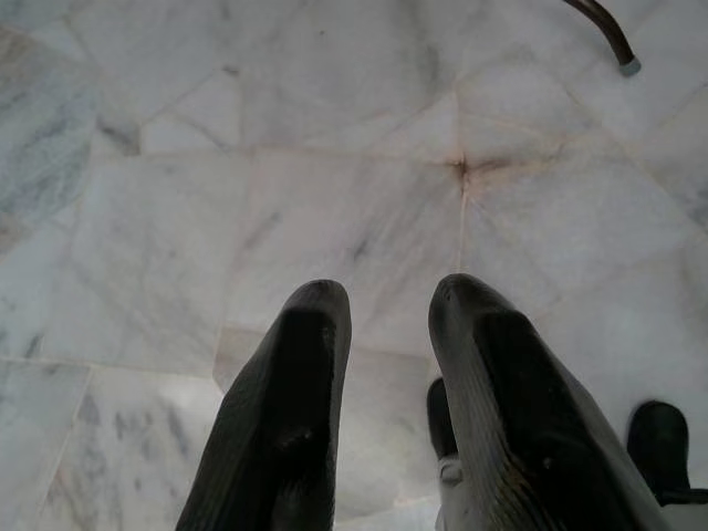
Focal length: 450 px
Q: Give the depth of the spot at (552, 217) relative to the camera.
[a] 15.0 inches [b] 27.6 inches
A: [b] 27.6 inches
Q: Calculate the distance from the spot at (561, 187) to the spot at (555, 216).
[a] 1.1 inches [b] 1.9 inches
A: [b] 1.9 inches
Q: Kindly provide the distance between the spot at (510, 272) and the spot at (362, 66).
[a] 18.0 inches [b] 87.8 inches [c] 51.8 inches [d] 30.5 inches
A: [a] 18.0 inches
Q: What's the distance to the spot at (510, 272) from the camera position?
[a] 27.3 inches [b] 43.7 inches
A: [a] 27.3 inches
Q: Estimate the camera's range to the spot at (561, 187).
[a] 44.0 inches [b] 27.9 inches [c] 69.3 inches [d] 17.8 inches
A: [b] 27.9 inches
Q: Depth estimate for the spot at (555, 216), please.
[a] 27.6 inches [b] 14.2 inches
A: [a] 27.6 inches
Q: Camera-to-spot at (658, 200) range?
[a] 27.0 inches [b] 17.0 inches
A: [a] 27.0 inches
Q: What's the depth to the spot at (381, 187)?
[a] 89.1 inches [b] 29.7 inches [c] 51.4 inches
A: [b] 29.7 inches
